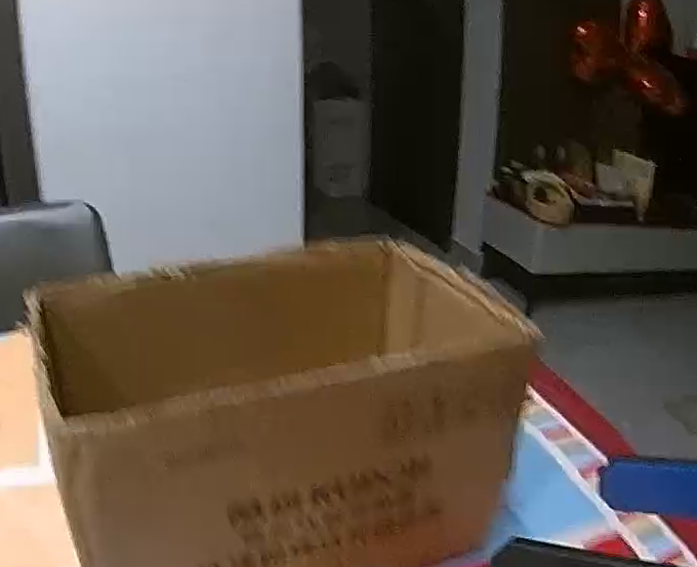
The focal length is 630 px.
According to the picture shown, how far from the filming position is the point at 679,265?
267.8 centimetres

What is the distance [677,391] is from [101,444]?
7.343 feet

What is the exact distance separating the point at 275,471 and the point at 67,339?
0.161 m

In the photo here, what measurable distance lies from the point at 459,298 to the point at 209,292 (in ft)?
0.481

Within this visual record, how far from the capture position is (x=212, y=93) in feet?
4.338

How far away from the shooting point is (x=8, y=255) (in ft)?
2.078

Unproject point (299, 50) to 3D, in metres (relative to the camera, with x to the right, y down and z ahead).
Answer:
(-0.088, -0.529, 1.360)

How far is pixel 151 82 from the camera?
1257 millimetres

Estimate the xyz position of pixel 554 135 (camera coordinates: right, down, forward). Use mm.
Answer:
(894, -660, 2588)

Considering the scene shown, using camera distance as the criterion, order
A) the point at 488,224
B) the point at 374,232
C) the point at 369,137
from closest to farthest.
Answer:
1. the point at 488,224
2. the point at 374,232
3. the point at 369,137

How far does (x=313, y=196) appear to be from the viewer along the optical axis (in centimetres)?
369.5

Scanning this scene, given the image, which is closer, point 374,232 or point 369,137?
point 374,232

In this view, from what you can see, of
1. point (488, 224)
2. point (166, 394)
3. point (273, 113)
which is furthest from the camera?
point (488, 224)

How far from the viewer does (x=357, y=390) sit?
0.256 metres

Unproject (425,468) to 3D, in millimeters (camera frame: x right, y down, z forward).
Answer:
(39, 88, 297)

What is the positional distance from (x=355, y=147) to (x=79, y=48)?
2561 millimetres

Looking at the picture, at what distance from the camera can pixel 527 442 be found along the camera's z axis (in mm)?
474

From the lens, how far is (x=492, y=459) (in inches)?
12.58

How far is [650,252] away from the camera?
2560mm

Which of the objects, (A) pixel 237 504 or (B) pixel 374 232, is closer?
(A) pixel 237 504

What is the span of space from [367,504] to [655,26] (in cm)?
288.7

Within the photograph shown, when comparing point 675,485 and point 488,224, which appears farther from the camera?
point 488,224

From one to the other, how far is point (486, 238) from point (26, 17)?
199.4 cm
